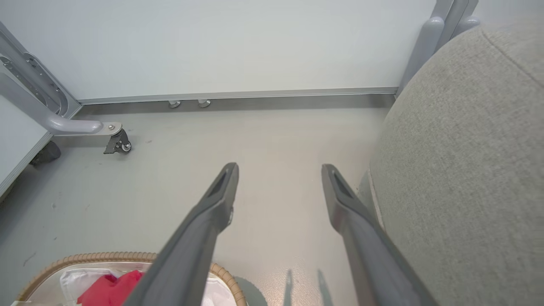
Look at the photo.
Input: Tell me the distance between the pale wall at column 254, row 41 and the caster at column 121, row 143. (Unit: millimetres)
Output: 412 millimetres.
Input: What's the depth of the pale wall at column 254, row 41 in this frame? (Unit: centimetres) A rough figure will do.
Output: 44 centimetres.
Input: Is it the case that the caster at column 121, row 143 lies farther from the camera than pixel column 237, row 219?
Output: Yep.
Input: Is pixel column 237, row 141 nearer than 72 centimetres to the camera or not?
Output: Yep.
